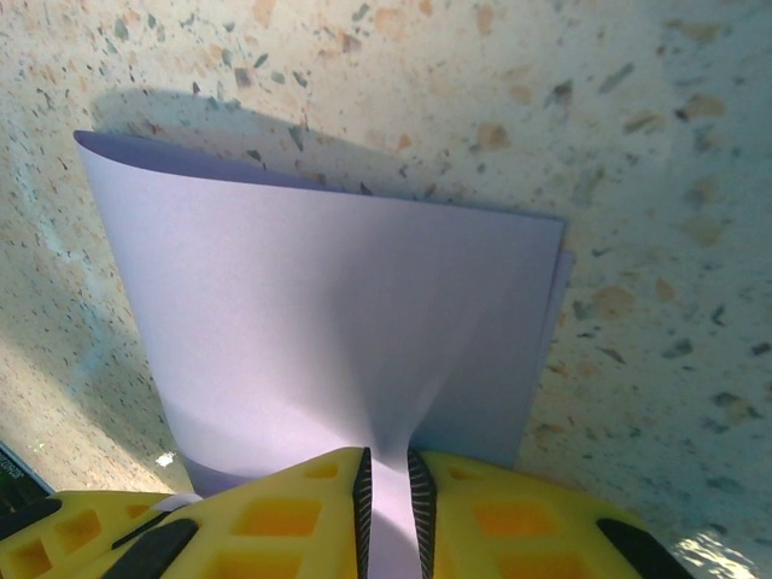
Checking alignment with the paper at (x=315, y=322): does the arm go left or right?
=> Left.
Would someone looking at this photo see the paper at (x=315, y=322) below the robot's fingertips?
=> No.
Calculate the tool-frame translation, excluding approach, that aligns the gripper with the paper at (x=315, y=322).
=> Left 0.6 inches, up 1.2 inches.
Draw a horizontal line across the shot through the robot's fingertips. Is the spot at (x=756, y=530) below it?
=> Yes.
